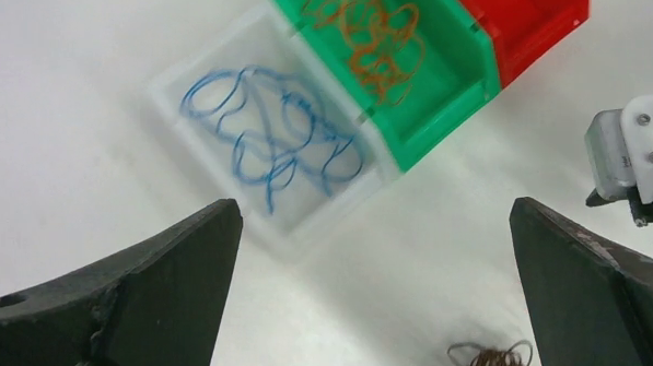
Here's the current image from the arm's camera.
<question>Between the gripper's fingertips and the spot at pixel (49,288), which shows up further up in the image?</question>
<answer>the gripper's fingertips</answer>
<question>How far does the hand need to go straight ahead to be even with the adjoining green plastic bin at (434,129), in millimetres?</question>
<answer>194</answer>
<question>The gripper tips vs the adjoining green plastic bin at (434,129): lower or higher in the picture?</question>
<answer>lower</answer>
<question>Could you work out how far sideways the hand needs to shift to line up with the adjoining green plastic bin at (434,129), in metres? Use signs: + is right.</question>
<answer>0.051</answer>
